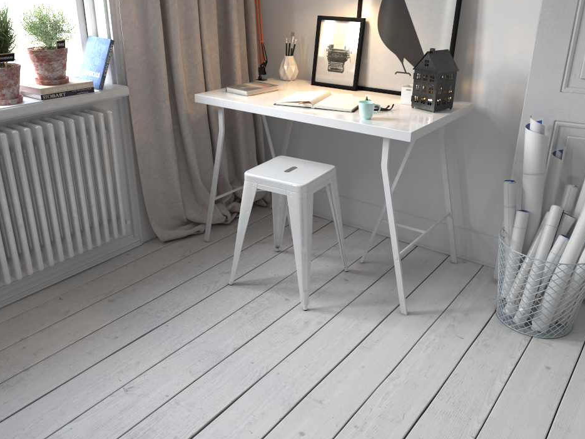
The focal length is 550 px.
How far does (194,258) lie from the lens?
8.98ft

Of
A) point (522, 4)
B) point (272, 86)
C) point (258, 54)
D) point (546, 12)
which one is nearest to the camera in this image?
point (546, 12)

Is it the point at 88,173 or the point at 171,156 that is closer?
the point at 88,173

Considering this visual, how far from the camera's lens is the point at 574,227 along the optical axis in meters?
2.18

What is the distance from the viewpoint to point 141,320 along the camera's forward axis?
2.25 m

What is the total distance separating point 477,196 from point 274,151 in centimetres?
121

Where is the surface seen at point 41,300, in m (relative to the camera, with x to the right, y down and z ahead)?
(-1.07, 0.35, 2.38)

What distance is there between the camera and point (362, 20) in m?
2.58

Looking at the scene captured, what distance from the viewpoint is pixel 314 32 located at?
2.86 m

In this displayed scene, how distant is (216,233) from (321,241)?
569 mm

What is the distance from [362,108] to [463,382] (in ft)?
3.48

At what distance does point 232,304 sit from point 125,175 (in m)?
0.88

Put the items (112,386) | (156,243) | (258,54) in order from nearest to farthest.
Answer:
(112,386), (156,243), (258,54)

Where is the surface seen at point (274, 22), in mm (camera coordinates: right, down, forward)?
(-98, -1066, 2988)

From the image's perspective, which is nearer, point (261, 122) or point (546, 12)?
point (546, 12)

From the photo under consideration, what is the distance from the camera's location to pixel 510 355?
207 cm

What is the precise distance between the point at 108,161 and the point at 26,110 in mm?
416

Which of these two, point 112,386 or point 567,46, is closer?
point 112,386

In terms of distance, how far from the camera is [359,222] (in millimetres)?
3082

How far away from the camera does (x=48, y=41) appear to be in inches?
85.8

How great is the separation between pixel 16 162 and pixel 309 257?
3.97 ft

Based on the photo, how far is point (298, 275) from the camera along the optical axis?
2.30 m

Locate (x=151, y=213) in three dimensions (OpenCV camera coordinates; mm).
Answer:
(-716, -29, 2824)
